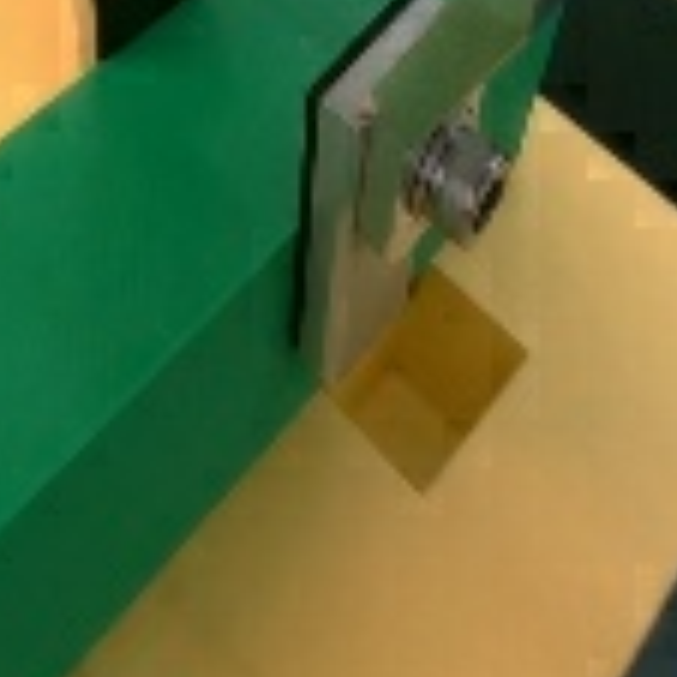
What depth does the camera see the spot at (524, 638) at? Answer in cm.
14.5
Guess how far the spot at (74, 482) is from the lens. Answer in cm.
10.3
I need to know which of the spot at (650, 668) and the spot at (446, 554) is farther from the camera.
spot at (650, 668)
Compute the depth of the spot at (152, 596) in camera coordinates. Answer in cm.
13.6
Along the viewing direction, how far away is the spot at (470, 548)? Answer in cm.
15.1
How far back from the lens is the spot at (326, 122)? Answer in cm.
10.9
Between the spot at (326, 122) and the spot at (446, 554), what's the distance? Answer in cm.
6.2
